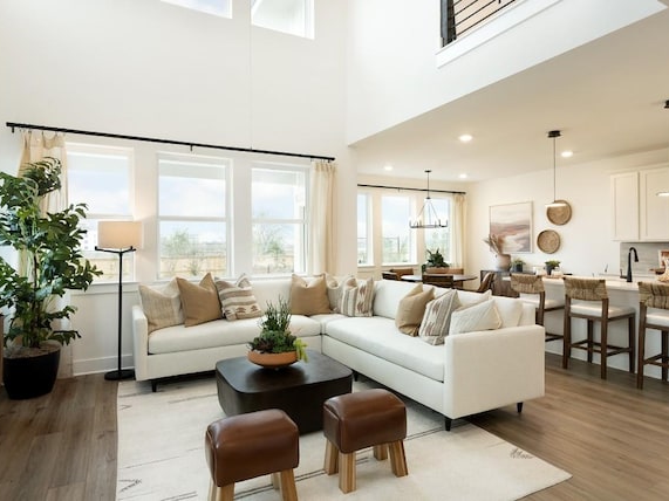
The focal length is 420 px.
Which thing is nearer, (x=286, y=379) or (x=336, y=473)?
(x=336, y=473)

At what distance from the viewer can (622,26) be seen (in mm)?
2607

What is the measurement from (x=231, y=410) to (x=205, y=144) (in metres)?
3.24

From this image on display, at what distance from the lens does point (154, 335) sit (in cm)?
380

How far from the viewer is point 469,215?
9391 mm

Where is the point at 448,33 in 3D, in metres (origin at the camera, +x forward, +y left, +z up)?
(4.09, -1.11, 2.12)

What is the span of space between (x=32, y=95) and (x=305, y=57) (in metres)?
3.14

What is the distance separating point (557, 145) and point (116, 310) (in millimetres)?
5951

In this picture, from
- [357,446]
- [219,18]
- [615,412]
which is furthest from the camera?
[219,18]

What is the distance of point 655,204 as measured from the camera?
5871mm

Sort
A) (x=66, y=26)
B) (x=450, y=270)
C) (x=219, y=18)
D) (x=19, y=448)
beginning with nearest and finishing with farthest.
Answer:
(x=19, y=448), (x=66, y=26), (x=219, y=18), (x=450, y=270)

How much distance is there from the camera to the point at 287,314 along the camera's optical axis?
3138mm

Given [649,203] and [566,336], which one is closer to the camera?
[566,336]

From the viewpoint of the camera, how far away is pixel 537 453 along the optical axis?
8.47ft

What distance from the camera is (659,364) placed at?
3.72 metres

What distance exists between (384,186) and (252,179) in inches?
143

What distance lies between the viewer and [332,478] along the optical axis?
227cm

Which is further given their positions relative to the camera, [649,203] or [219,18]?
[649,203]

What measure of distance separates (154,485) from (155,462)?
10.0 inches

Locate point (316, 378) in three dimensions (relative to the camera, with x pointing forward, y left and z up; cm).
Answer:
(287, 12, -88)

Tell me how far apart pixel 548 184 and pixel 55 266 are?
7.63 m

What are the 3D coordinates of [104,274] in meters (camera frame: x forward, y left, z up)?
(4.44, 2.46, -0.26)

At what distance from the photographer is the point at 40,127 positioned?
4.07 m
